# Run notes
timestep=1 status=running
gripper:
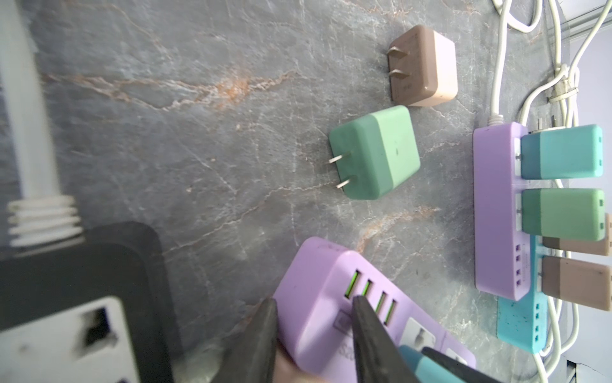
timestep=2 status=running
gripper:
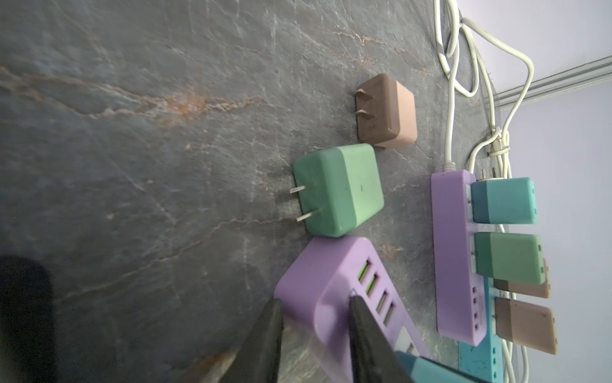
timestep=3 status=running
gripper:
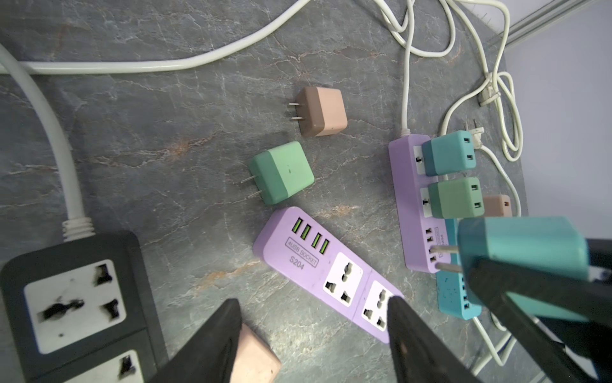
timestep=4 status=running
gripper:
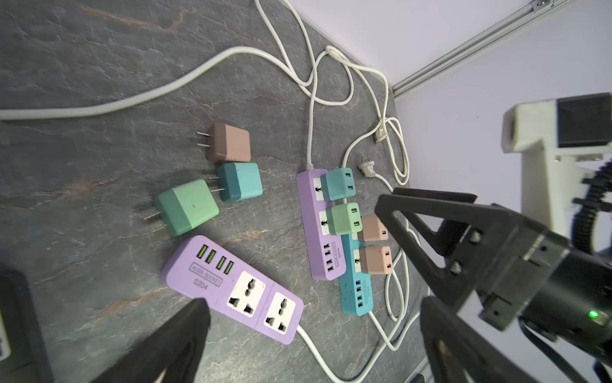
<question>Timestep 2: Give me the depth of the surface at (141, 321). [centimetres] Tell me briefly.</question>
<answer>I'd estimate 7.5 cm.</answer>
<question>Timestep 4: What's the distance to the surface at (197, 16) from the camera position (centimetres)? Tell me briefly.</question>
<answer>Looks like 29.3 cm.</answer>
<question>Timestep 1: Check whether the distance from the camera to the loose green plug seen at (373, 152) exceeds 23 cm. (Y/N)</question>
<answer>N</answer>
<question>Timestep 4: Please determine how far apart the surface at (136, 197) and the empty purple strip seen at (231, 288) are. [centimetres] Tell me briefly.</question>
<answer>roughly 12.5 cm</answer>
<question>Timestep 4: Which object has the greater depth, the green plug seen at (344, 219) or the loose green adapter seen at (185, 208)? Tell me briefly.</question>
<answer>Probably the green plug.</answer>
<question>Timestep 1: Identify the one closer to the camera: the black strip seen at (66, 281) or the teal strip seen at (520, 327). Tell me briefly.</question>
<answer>The nearer one is the black strip.</answer>
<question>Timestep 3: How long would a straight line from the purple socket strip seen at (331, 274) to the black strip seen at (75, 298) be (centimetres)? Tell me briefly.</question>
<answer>16.2 cm</answer>
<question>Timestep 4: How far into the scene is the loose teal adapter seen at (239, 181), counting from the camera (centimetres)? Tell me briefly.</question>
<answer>25.5 cm or so.</answer>
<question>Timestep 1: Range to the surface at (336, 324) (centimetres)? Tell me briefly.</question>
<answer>Maybe 9.2 cm.</answer>
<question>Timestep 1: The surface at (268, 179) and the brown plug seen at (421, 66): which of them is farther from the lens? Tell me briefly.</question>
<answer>The brown plug seen at (421, 66) is more distant.</answer>
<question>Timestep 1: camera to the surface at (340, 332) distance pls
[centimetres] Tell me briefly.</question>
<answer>Looks like 9.3 cm.</answer>
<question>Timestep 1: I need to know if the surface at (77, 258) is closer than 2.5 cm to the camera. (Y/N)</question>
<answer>N</answer>
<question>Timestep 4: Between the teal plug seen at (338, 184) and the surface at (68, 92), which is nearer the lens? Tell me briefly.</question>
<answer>The surface at (68, 92).</answer>
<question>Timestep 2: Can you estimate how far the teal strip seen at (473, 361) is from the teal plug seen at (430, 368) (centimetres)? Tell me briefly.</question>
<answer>Around 21.3 cm, point to point.</answer>
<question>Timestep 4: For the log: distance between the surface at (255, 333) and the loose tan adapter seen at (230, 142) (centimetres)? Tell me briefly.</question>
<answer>Around 21.6 cm.</answer>
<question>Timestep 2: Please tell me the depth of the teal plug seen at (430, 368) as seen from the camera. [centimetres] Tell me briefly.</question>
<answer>About 10.0 cm from the camera.</answer>
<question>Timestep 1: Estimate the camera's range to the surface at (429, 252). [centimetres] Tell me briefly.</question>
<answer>Approximately 18.3 cm.</answer>
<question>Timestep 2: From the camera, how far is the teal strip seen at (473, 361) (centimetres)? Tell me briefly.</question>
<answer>Somewhere near 23.9 cm.</answer>
